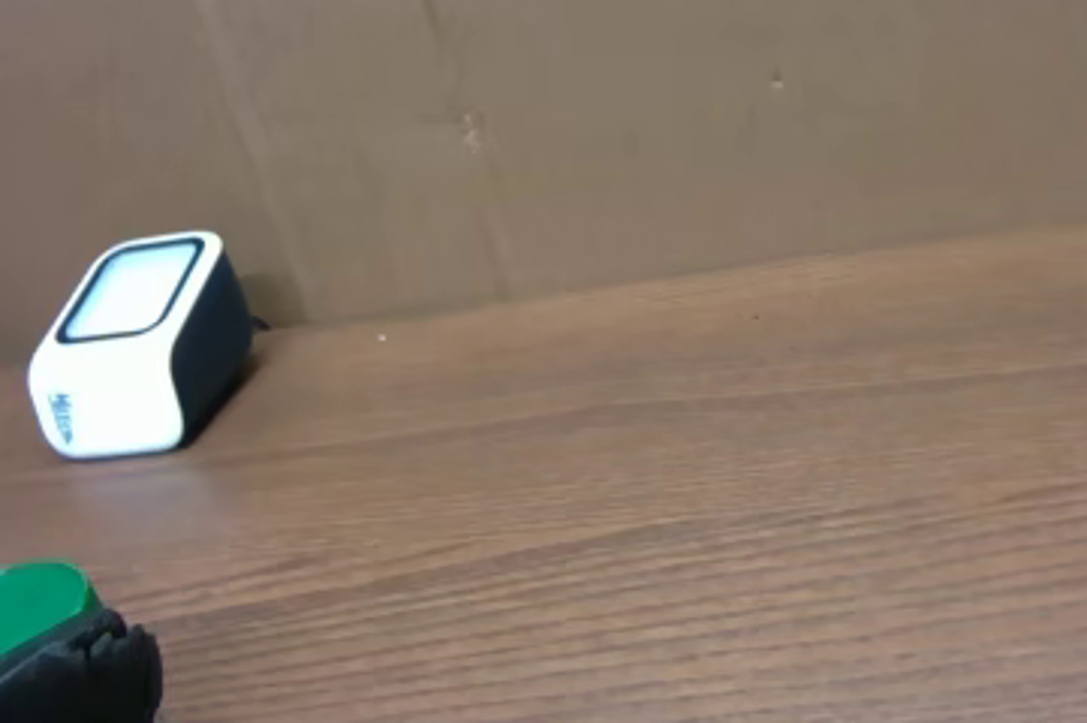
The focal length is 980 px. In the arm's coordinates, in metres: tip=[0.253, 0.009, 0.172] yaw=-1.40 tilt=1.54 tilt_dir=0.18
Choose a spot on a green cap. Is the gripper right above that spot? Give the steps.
Green cap: pixel (16, 600)
Spot straight below the gripper: below the image
Error right in the image ≈ -0.220 m
Error up in the image ≈ 0.155 m
Image right, in the arm's axes = (cos(yaw), sin(yaw)) = (cos(-1.40), sin(-1.40)) = (0.170, -0.985)
Image up, in the arm's axes = (-sin(yaw), cos(yaw)) = (0.985, 0.170)
Move = error right * image right + error up * image up = -0.220 * (0.170, -0.985) + 0.155 * (0.985, 0.170) = (0.115, 0.243) m
Target = tip + move = (0.253, 0.009) + (0.115, 0.243) = (0.368, 0.252) m
Distance to move = sqrt(0.115^2 + 0.243^2) = 0.269 m
Lined up (within 0.02 m)? 0.269 >= 0.02, so no
